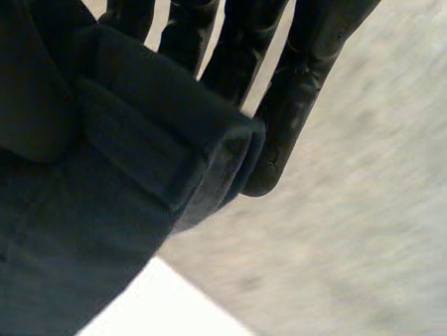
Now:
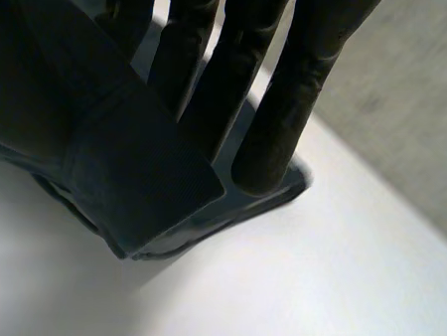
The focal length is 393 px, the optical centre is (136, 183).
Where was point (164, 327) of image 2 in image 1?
out of view
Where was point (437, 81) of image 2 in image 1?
[294, 262]
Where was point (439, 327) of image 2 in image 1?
out of view
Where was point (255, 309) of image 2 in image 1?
out of view
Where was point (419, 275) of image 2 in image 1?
out of view
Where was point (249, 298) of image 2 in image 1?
out of view
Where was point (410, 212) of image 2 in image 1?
out of view
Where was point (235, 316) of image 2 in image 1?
out of view
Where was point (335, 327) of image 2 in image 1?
out of view
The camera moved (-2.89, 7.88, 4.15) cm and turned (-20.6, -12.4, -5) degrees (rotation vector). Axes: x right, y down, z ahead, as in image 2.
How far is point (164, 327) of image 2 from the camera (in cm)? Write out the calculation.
Same point in image 1: out of view, so can't triangulate
Depth: about 24.1 cm
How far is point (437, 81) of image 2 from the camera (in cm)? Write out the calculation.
Same point in image 1: (294, 262)
Lens distortion: too large to triangulate
Depth: about 54.7 cm
